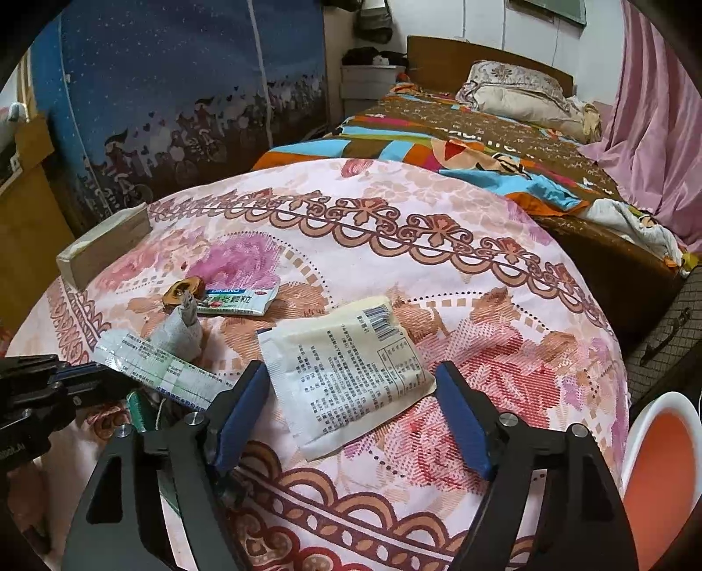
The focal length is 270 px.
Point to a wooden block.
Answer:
(105,250)

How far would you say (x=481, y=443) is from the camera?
6.6 centimetres

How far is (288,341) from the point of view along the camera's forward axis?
0.387 feet

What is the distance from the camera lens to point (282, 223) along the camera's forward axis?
0.177 metres

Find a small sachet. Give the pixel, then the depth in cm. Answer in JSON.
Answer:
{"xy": [236, 301], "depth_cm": 13.8}

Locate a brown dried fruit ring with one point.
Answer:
[181,287]

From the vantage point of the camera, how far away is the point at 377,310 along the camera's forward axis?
0.123 m

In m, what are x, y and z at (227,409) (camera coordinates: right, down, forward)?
(-0.041, 0.039, 0.078)

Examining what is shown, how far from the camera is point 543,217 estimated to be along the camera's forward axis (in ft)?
1.347

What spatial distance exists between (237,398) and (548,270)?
0.614ft

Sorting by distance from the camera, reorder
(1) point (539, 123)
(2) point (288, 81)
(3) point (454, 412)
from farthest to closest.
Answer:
(1) point (539, 123), (2) point (288, 81), (3) point (454, 412)

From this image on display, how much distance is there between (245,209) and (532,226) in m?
0.229

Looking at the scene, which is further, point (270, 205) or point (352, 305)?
point (270, 205)

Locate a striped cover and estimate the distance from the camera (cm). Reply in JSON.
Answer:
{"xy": [439, 145], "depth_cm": 53.2}

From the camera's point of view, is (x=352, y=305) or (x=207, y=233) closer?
(x=352, y=305)

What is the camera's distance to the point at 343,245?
0.537 ft

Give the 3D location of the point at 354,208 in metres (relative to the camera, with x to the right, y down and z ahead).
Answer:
(0.004, -0.057, 0.176)

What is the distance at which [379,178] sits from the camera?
19.6 cm

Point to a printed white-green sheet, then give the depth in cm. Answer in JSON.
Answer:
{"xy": [162, 368], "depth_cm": 9.1}

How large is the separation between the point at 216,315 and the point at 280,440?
0.076 m

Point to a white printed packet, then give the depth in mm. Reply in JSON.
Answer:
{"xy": [346, 368], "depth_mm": 110}

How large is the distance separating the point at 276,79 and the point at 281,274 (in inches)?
49.57

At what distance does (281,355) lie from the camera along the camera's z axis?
0.374 feet
